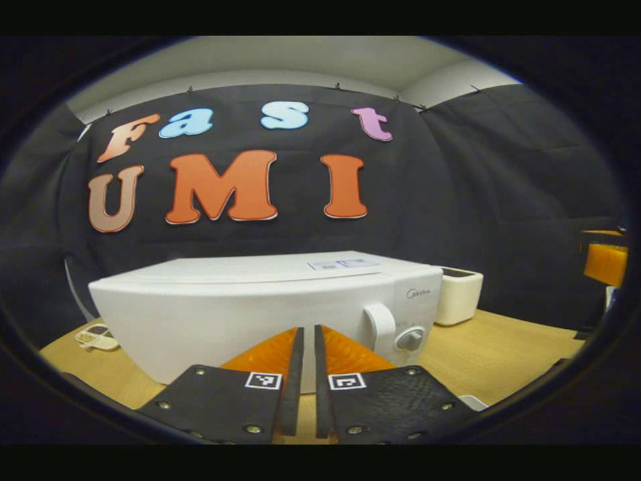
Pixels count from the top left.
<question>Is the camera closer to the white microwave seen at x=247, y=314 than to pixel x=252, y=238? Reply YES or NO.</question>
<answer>YES</answer>
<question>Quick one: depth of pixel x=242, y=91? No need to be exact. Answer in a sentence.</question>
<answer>It's about 686 millimeters away.</answer>
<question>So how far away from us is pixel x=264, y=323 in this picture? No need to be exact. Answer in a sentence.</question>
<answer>That's 150 millimeters.</answer>
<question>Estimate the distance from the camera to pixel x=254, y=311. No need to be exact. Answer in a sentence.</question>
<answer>Pixel x=254, y=311 sits about 147 millimeters away.</answer>
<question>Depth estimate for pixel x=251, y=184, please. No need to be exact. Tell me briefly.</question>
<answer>Close to 638 millimeters.</answer>
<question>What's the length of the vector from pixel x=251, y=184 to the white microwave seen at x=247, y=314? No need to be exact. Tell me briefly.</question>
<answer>585 millimeters or so.</answer>
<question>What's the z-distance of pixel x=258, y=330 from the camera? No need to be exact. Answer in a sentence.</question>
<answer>It's 149 millimeters away.</answer>
